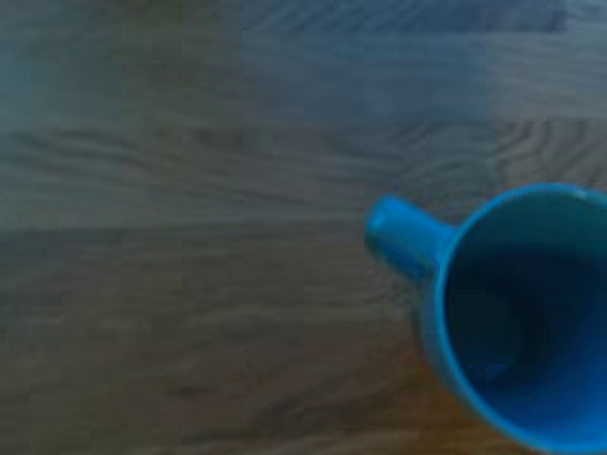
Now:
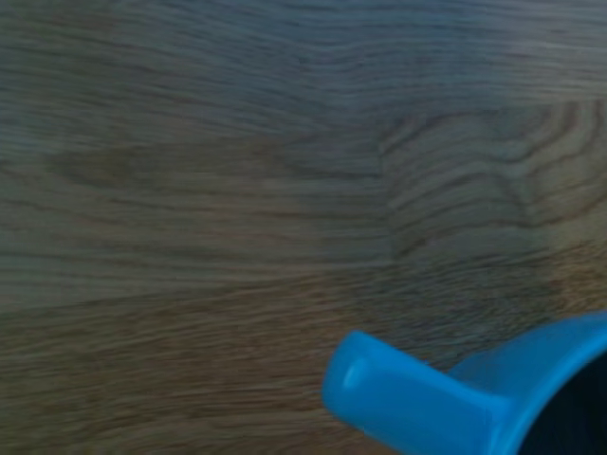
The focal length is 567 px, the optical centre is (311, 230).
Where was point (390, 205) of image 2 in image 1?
[407, 177]
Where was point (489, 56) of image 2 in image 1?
[476, 88]
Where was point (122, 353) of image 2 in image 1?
[232, 256]
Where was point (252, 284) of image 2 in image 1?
[316, 220]
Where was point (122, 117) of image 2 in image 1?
[238, 110]
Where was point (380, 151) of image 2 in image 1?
[402, 142]
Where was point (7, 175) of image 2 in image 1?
[164, 141]
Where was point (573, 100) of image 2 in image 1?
[529, 118]
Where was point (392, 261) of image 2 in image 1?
hidden
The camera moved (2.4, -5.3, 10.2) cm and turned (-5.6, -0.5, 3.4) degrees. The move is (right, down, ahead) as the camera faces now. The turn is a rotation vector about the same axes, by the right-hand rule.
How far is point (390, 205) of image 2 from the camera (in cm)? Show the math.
Same point in image 1: (407, 177)
Lens distortion: small
Without the rotation = (407, 177) rotated by (5.6, 0.5, -3.4) degrees = (409, 114)
Disparity in y = 114 - 205 = -91 px
Pixels from centre = 114 - 230 = -116 px
Depth = (focal length × move down - pixels from centre × move ahead) / disparity = (567 × (-5.3) - (-116) × 10.2) / (-91) = (-3005.1 - (-1183.2)) / (-91) = -1821.9 / (-91) = 20.0 cm
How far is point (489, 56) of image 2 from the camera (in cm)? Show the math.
Same point in image 1: (476, 88)
Lens distortion: small
Without the rotation = (476, 88) rotated by (5.6, 0.5, -3.4) degrees = (476, 17)
Disparity in y = 17 - 56 = -39 px
Pixels from centre = 17 - 230 = -213 px
Depth = (focal length × move down - pixels from centre × move ahead) / disparity = (567 × (-5.3) - (-213) × 10.2) / (-39) = (-3005.1 - (-2172.6)) / (-39) = -832.5 / (-39) = 21.3 cm
